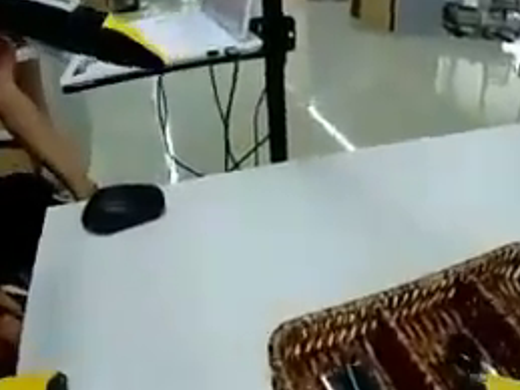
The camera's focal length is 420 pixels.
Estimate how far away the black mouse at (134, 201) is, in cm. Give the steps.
Real size ≈ 9.7 cm
Edges: (83, 218), (162, 193)
Size in the image = √((162 − 83)² + (218 − 193)²) = 83 px
Distance = focal length × real size / size in the image = 420 × 9.7 / 83 = 49.1 cm
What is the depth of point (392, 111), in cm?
277.6
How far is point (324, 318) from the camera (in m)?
0.285
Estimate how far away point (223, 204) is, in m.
0.501
